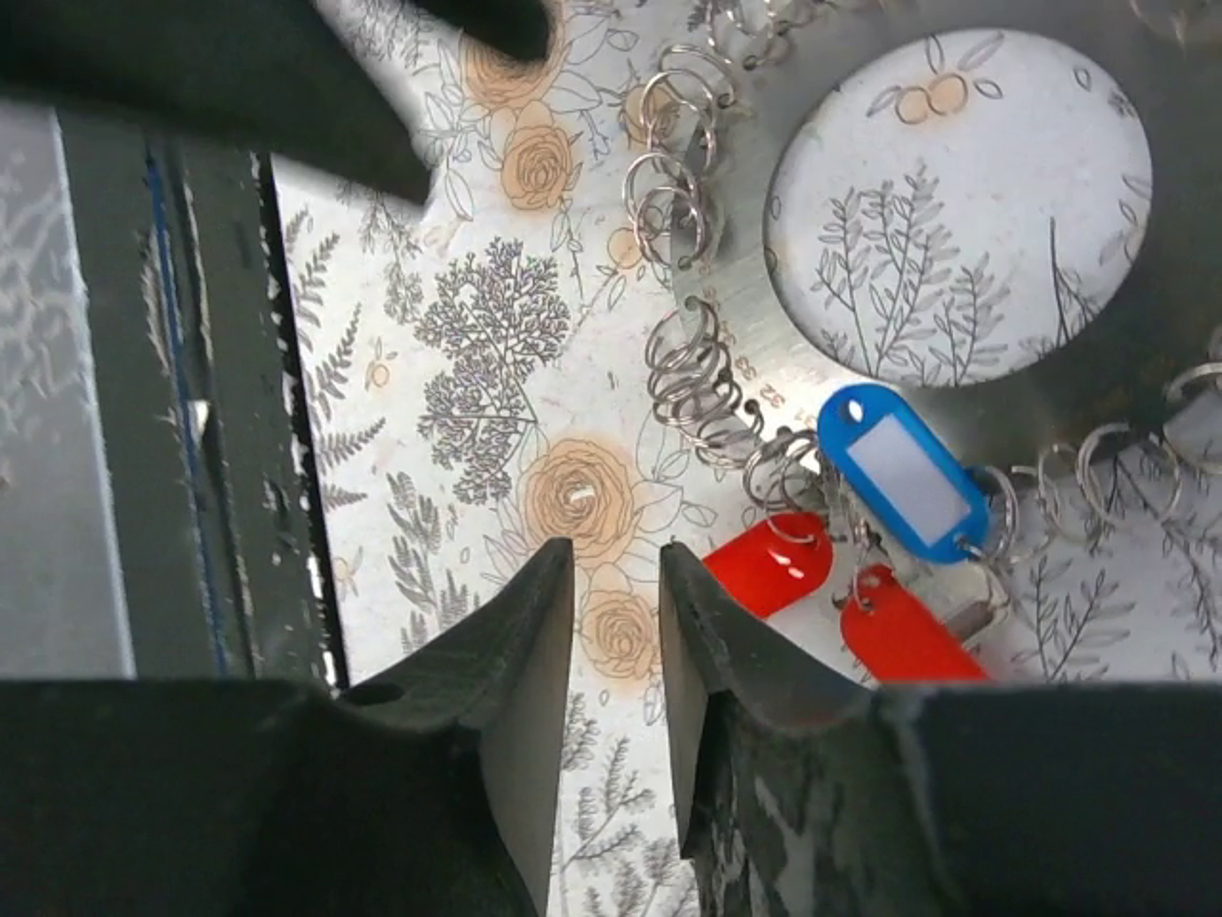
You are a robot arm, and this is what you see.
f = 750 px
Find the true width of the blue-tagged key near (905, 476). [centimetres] 2.2 cm
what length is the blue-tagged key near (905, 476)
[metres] 0.048 m
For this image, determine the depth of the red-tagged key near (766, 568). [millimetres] 195 mm
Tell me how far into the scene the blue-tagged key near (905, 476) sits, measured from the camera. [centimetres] 17.5 cm
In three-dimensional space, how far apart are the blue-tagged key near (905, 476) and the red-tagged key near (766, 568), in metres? 0.042 m
